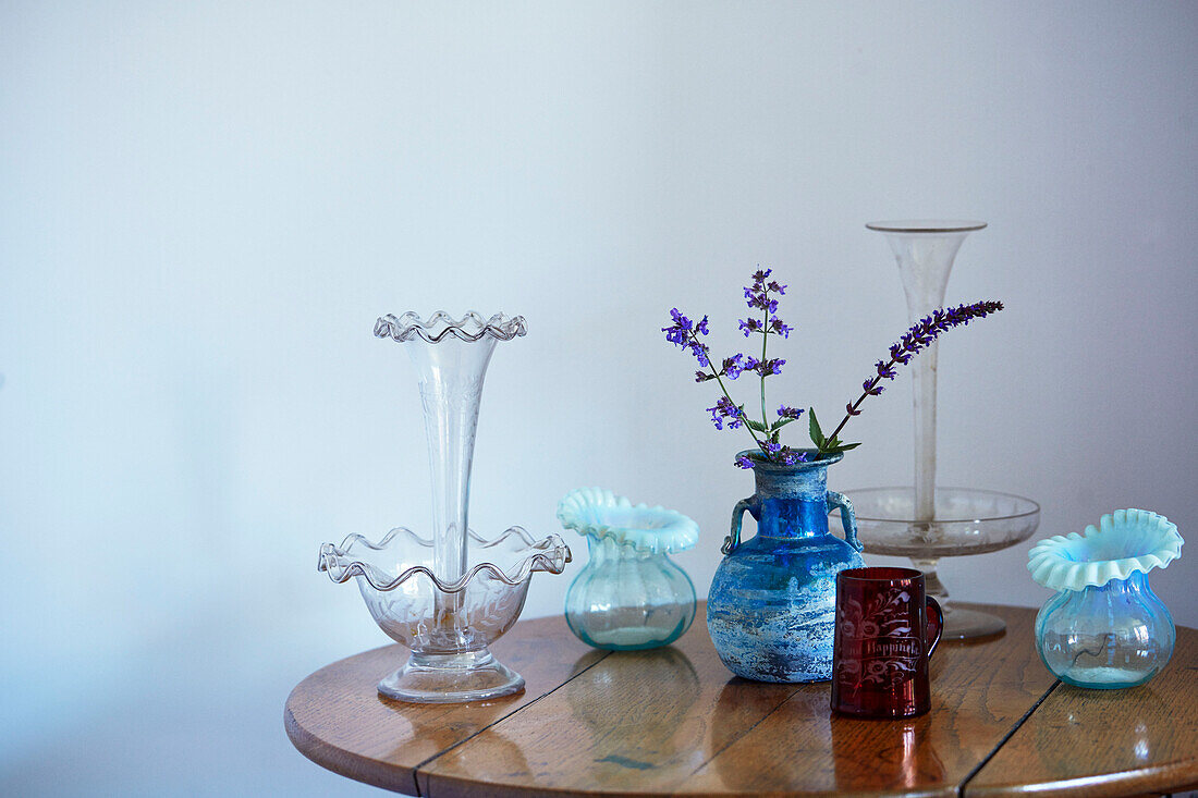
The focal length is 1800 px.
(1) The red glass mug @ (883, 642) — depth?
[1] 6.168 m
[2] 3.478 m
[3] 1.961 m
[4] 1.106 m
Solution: [4]
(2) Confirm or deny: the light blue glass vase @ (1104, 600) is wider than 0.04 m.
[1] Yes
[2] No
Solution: [1]
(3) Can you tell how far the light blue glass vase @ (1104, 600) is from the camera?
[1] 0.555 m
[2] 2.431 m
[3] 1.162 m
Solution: [3]
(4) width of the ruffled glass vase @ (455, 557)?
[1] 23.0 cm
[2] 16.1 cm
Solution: [2]
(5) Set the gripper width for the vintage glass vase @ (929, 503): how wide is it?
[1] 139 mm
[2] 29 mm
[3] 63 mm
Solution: [1]
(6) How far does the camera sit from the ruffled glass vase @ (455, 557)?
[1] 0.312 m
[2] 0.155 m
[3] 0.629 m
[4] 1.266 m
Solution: [4]
